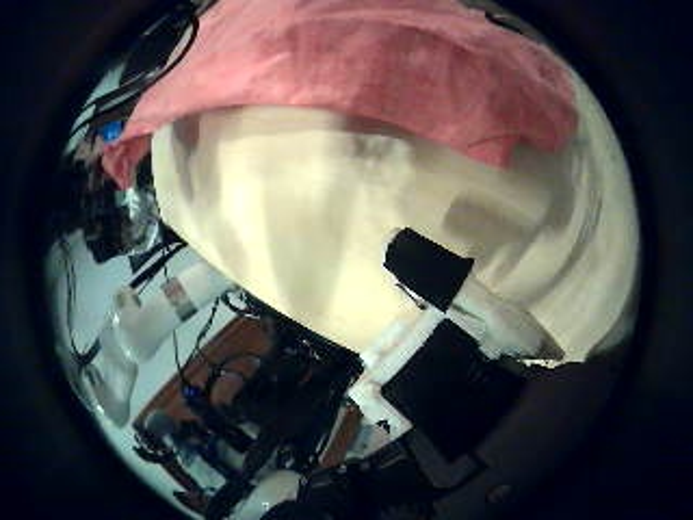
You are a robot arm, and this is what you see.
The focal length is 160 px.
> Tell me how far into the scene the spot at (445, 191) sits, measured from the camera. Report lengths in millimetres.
Relative to the camera, the spot at (445, 191) sits at a depth of 82 mm.
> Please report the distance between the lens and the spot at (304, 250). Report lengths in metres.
The spot at (304, 250) appears at a camera distance of 0.151 m.
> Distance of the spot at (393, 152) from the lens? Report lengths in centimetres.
In camera coordinates, the spot at (393, 152) has a depth of 8.5 cm.
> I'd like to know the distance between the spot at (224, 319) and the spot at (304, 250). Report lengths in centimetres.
The distance separating the spot at (224, 319) and the spot at (304, 250) is roughly 175.6 cm.
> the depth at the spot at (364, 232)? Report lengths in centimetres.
From the viewpoint of this photo, the spot at (364, 232) is 11.7 cm away.
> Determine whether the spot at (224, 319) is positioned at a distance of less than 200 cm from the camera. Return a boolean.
True
